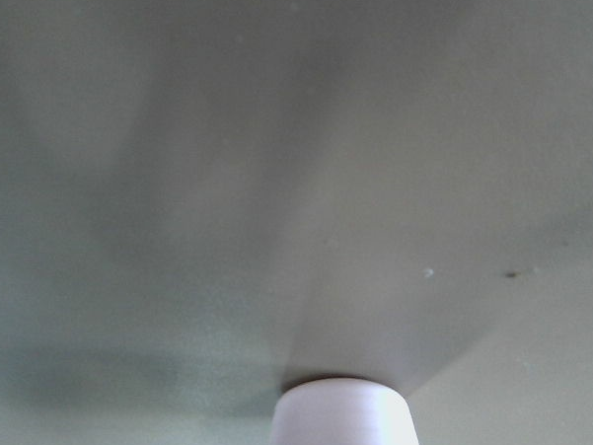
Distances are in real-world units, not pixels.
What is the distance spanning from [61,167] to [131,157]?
1.8 centimetres

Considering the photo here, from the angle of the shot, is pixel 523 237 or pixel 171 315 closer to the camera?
pixel 523 237

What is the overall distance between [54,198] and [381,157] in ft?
0.265

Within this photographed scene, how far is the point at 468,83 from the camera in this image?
8.8cm

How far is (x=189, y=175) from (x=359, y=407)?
120 millimetres

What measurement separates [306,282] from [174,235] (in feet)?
0.137

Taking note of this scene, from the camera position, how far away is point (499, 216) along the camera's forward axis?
115 millimetres

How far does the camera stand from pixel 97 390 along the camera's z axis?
8.05 inches

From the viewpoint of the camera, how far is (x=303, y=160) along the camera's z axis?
0.337 ft

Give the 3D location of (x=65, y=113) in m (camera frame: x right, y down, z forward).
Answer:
(-0.048, -0.023, 0.095)

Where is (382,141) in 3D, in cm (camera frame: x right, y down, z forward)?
(1.9, -1.7, 9.8)

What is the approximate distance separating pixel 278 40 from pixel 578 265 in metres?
0.105

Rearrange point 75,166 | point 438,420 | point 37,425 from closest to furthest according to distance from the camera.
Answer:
point 75,166
point 438,420
point 37,425

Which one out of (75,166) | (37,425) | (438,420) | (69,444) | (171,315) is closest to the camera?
(75,166)

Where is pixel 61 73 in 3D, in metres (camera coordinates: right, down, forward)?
(-0.046, -0.029, 0.088)

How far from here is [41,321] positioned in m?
0.160

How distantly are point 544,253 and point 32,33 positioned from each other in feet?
0.428

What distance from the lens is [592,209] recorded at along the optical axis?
0.112 meters

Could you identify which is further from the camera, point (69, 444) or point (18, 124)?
point (69, 444)

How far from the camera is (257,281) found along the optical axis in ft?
0.454

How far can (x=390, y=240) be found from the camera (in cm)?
12.3

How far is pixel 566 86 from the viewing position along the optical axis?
0.088 m

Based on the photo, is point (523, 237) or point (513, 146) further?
point (523, 237)
